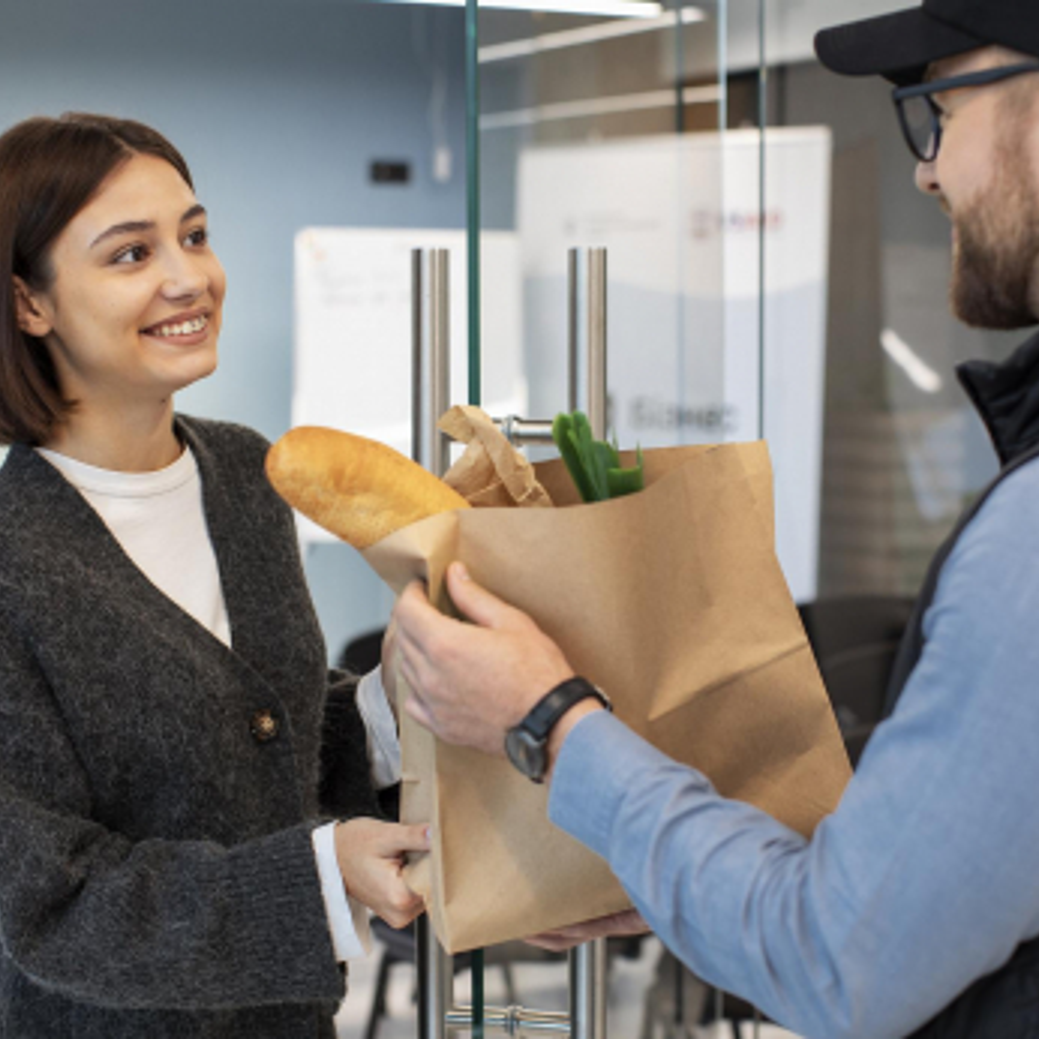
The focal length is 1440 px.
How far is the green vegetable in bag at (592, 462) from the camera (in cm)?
106.7
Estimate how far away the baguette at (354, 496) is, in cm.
102.0
